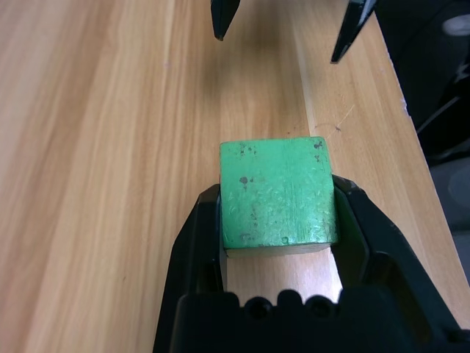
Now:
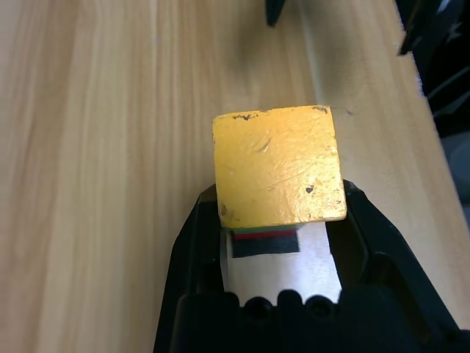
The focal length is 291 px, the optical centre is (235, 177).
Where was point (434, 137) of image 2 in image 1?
[419, 153]
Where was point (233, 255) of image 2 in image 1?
hidden
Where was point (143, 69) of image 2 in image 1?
[153, 88]
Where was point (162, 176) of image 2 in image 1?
[161, 179]
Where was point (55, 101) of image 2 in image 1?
[74, 114]
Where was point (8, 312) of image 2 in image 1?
[8, 297]
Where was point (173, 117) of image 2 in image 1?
[176, 129]
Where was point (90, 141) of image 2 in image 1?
[101, 148]
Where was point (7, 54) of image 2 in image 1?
[41, 75]
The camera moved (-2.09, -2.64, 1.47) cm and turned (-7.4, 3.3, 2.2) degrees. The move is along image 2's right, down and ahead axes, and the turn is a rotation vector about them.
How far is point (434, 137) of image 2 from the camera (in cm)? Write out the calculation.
Match in image 1: (419, 153)
Lens distortion: small
Without the rotation = (419, 153) rotated by (7.4, -3.3, -2.2) degrees = (398, 109)
Parallax in x = 398 - 434 = -36 px
Pixels from centre = 398 - 235 = 163 px
Depth = (focal length * move right - pixels from centre * move ahead) / parallax = (291 * (-2.09) - 163 * 1.47) / (-36) = (-608.19 - 239.61) / (-36) = -847.8 / (-36) = 23.5 cm
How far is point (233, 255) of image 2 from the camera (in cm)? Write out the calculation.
Match in image 1: hidden, so can't triangulate
Depth ~ 21.2 cm
